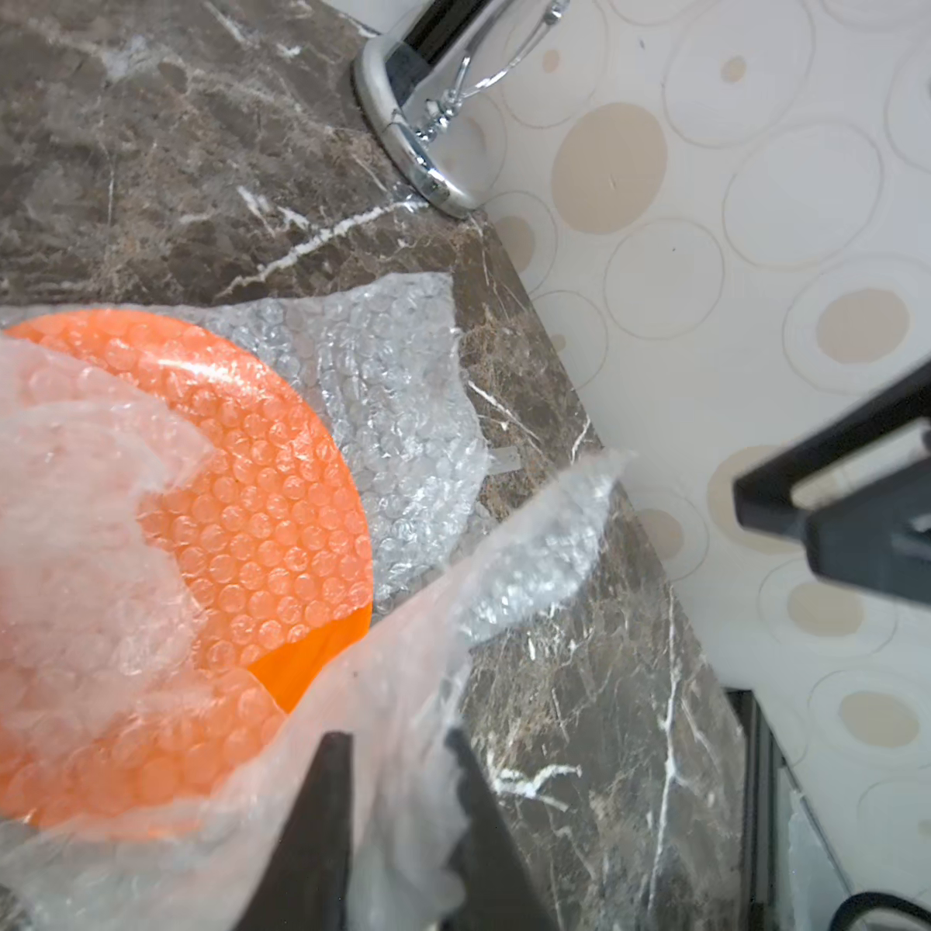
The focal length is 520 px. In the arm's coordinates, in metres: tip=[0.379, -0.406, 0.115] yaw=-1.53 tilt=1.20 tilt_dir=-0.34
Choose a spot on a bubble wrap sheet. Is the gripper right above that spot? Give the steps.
Bubble wrap sheet: at (150, 864)
Spot straight below the gripper: (200, 782)
Error right in the image ≈ -0.008 m
Error up in the image ≈ -0.017 m
Image right, in the arm's axes = (cos(yaw), sin(yaw)) = (cos(-1.53), sin(-1.53)) = (0.041, -0.999)
Image up, in the arm's axes = (-sin(yaw), cos(yaw)) = (0.999, 0.041)
Move = error right * image right + error up * image up = -0.008 * (0.041, -0.999) + (-0.017) * (0.999, 0.041) = (-0.017, 0.007) m
Goal = tip + move = (0.379, -0.406) + (-0.017, 0.007) = (0.362, -0.399) m
Distance to move = sqrt((-0.017)^2 + 0.007^2) = 0.018 m
Lined up (within 0.02 m)? 0.018 < 0.02, so yes
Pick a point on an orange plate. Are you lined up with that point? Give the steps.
Orange plate: at (264, 534)
Spot straight below the gripper: (200, 782)
Error right in the image ≈ 0.014 m
Error up in the image ≈ 0.076 m
Image right, in the arm's axes = (cos(yaw), sin(yaw)) = (cos(-1.53), sin(-1.53)) = (0.041, -0.999)
Image up, in the arm's axes = (-sin(yaw), cos(yaw)) = (0.999, 0.041)
Move = error right * image right + error up * image up = 0.014 * (0.041, -0.999) + 0.076 * (0.999, 0.041) = (0.076, -0.011) m
Goal = tip + move = (0.379, -0.406) + (0.076, -0.011) = (0.455, -0.417) m
Distance to move = sqrt(0.076^2 + (-0.011)^2) = 0.077 m
Lined up (within 0.02 m)? 0.077 >= 0.02, so no
